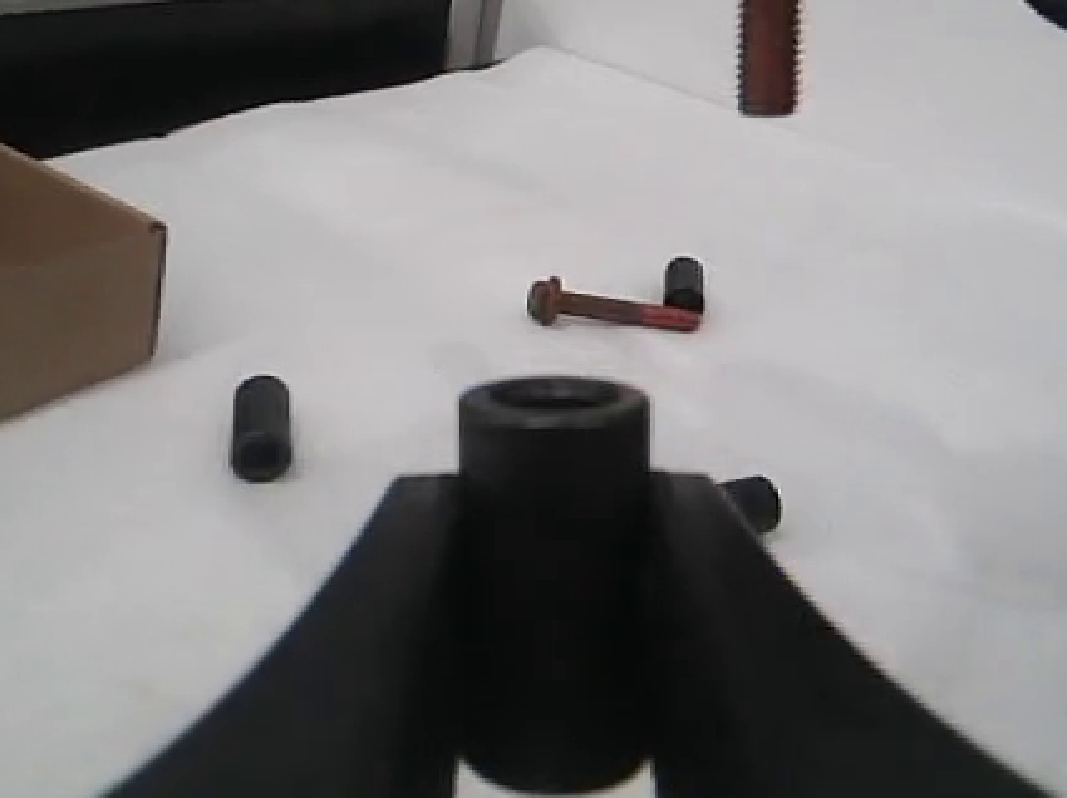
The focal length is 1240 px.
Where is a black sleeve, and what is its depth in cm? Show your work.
Location: (548, 578)
Opposite edges: (554, 377), (554, 794)
Size in the image = 794 - 377 = 417 px
Physical size ≈ 3.6 cm
Distance = focal length · physical size / size in the image = 1240 · 3.6 / 417 = 10.7 cm
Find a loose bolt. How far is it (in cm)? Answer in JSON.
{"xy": [611, 304], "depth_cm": 51.6}
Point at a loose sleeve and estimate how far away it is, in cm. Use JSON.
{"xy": [684, 284], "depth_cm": 53.5}
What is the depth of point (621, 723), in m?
0.107
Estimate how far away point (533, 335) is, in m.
0.496
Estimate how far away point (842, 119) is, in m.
0.838
